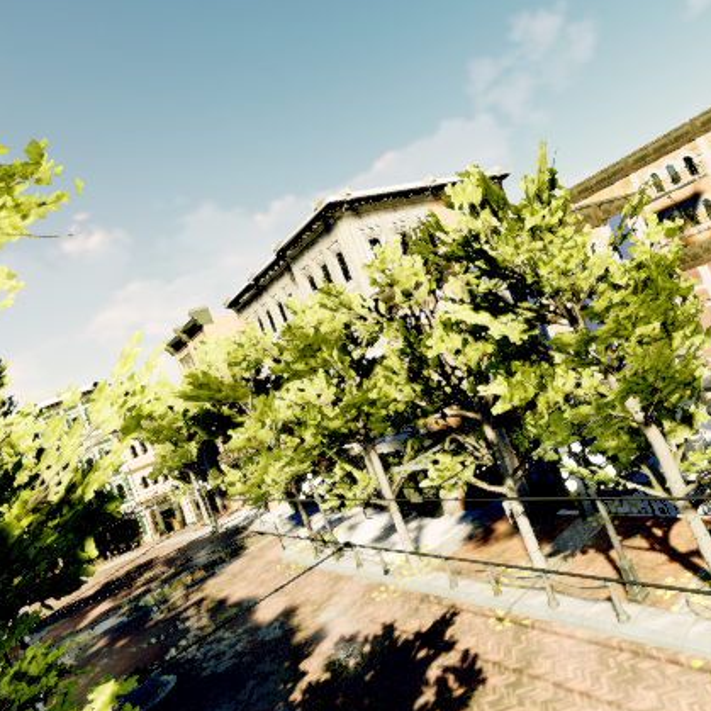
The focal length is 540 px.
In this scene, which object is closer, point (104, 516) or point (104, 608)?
point (104, 516)

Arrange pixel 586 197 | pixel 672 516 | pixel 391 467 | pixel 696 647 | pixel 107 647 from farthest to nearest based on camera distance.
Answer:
pixel 586 197
pixel 107 647
pixel 391 467
pixel 672 516
pixel 696 647

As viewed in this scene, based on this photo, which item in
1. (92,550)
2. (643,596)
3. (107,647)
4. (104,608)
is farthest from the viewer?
(104,608)

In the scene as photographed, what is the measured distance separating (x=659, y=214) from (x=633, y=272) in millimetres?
21891

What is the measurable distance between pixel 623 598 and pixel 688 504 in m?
3.25

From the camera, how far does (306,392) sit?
733 inches

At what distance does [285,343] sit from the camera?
20874 millimetres

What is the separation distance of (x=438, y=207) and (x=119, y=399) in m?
23.9

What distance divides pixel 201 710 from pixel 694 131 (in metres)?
31.2

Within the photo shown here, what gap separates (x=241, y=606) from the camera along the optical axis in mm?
24387

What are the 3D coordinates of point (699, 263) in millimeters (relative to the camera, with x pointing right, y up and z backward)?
(15440, 4096, -22332)

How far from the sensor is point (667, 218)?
27490mm

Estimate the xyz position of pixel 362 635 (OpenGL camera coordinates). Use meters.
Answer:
(0.33, -8.08, -17.09)

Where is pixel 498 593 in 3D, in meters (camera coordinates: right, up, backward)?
(3.95, -6.35, -15.20)

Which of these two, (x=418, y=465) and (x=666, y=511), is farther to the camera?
(x=418, y=465)

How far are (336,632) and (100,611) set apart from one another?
21.8 meters

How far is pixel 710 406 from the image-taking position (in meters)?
15.6

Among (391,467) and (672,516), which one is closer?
(672,516)

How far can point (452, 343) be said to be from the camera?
1096 cm

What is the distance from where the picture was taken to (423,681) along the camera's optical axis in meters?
13.5

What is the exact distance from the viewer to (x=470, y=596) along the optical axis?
1592 centimetres

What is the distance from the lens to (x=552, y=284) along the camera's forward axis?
31.5 feet

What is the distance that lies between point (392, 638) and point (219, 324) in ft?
97.1
